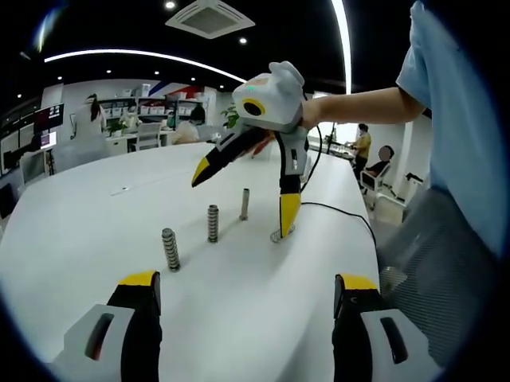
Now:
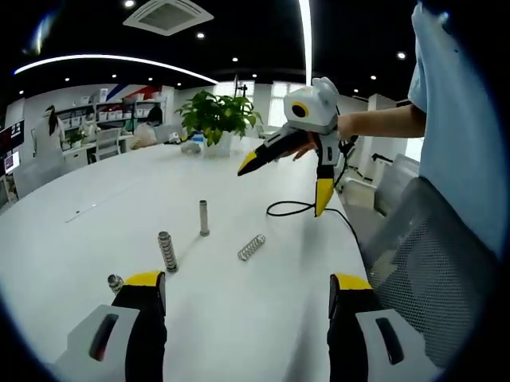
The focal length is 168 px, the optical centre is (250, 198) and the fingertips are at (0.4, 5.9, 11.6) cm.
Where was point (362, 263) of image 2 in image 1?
[376, 267]
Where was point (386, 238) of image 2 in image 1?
[400, 243]
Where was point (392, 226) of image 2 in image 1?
[405, 232]
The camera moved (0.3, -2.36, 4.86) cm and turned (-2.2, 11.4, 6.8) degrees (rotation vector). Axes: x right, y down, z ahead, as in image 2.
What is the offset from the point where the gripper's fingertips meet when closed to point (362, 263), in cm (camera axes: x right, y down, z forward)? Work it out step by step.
In image 1: (376, 267)
Lens distortion: too large to triangulate
Depth by eye: about 21.5 cm
Right of the camera: about 18.2 cm
Down from the camera: about 10.6 cm
Offset = (right, down, depth) - fingertips = (18.2, 10.6, 21.5) - (0.4, 5.9, 11.6) = (17.8, 4.7, 9.9) cm
Between the fingers? no
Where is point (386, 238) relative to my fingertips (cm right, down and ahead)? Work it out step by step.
In image 1: (400, 243)
Lens distortion: too large to triangulate
Depth by eye: about 20.3 cm
Right of the camera: about 22.4 cm
Down from the camera: about 6.6 cm
Offset = (right, down, depth) - fingertips = (22.4, 6.6, 20.3) - (0.4, 5.9, 11.6) = (22.0, 0.7, 8.7) cm
Between the fingers? no
